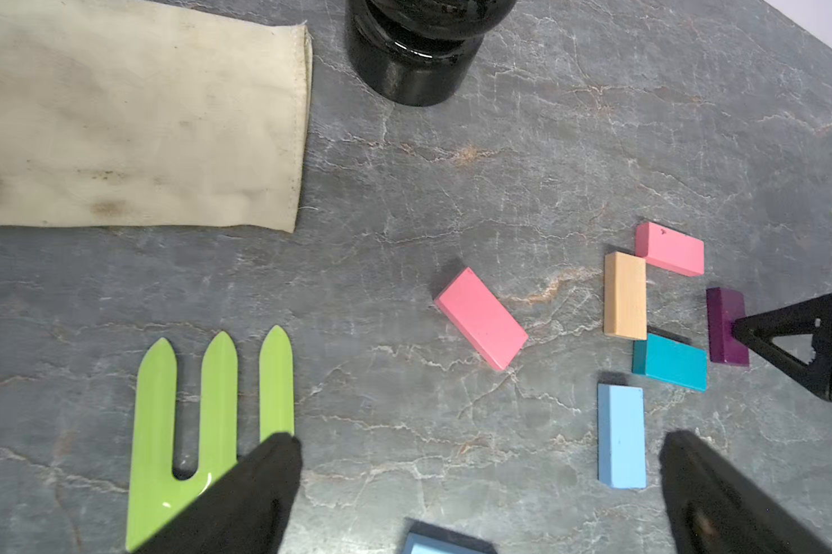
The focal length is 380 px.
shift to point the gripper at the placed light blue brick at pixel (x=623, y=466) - 10.3 centimetres to the right / 15.6 centimetres down
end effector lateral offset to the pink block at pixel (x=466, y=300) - 0.3 centimetres to the left
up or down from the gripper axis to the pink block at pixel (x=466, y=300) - down
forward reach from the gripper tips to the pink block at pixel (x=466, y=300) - 13.6 centimetres
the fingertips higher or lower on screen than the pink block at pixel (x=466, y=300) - lower
